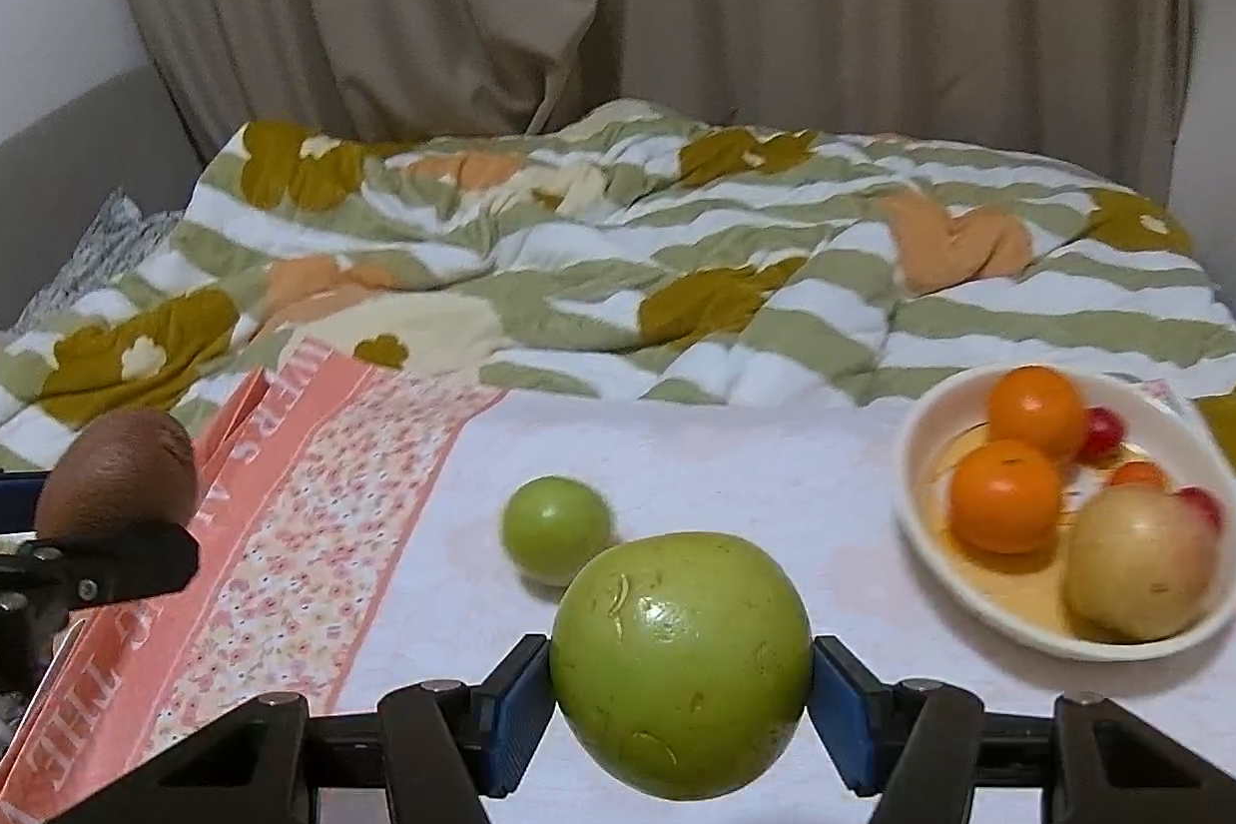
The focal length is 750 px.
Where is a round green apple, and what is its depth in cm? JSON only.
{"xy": [678, 659], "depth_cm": 11.8}
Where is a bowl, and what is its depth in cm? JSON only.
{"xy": [1022, 582], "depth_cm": 33.3}
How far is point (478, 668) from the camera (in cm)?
33.4
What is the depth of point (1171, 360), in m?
0.72
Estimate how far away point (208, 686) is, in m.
0.33
